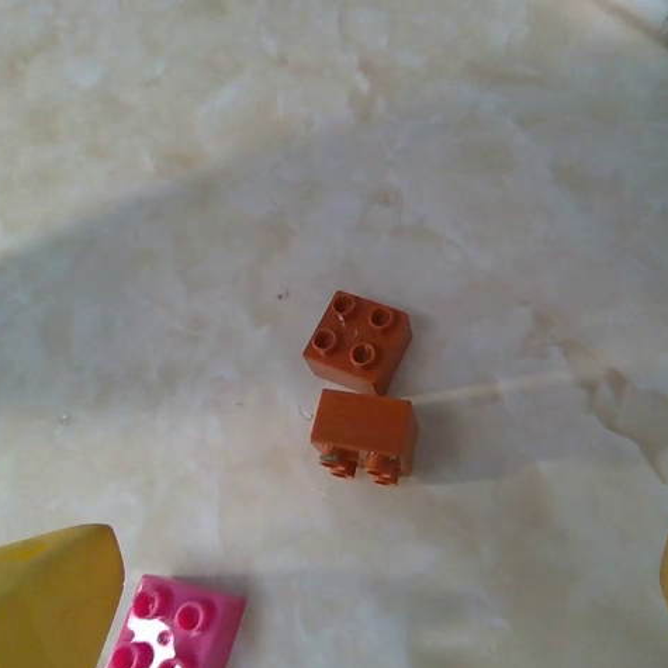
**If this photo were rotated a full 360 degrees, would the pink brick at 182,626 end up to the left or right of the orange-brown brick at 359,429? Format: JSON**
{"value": "left"}

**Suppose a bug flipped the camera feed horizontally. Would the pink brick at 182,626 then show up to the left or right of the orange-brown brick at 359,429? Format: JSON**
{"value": "right"}

